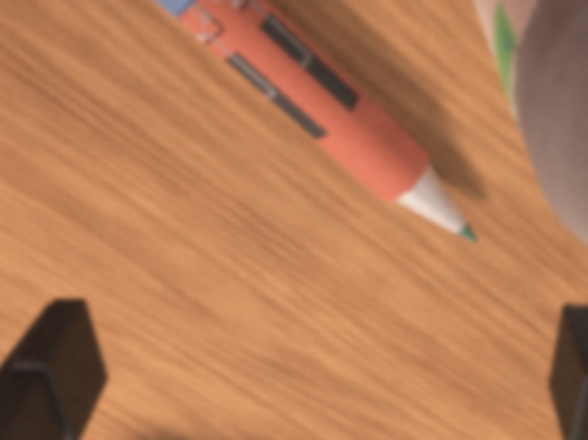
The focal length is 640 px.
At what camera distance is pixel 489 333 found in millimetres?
217

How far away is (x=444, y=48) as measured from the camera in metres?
0.154

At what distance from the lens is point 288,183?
18.7 centimetres

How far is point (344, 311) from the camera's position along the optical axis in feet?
0.714

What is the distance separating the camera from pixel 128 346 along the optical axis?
240 mm

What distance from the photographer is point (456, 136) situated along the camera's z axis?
0.170m

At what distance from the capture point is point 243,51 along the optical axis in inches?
5.61

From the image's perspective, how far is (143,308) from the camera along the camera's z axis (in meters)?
0.227
